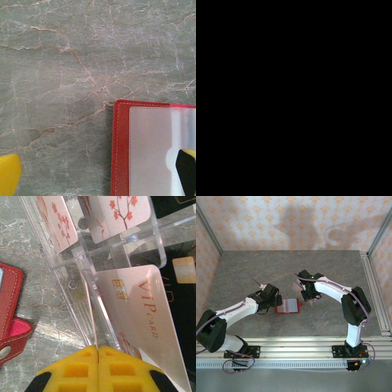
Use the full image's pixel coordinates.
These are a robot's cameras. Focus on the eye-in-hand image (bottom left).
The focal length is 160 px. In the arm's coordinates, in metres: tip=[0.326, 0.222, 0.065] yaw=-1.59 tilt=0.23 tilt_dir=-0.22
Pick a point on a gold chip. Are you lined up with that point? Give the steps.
Gold chip: at (120, 289)
Going straight down, the gripper lands at: (96, 321)
Error right in the image ≈ 0.011 m
Error up in the image ≈ 0.037 m
Image right, in the arm's axes = (cos(yaw), sin(yaw)) = (cos(-1.59), sin(-1.59)) = (-0.019, -1.000)
Image up, in the arm's axes = (-sin(yaw), cos(yaw)) = (1.000, -0.019)
Move = error right · image right + error up · image up = 0.011 · (-0.019, -1.000) + 0.037 · (1.000, -0.019) = (0.037, -0.012) m
New position = tip + move = (0.326, 0.222) + (0.037, -0.012) = (0.363, 0.210) m
Distance to move = √(0.037² + (-0.012)²) = 0.039 m
Lined up (within 0.02 m)? 0.039 ≥ 0.02, so no
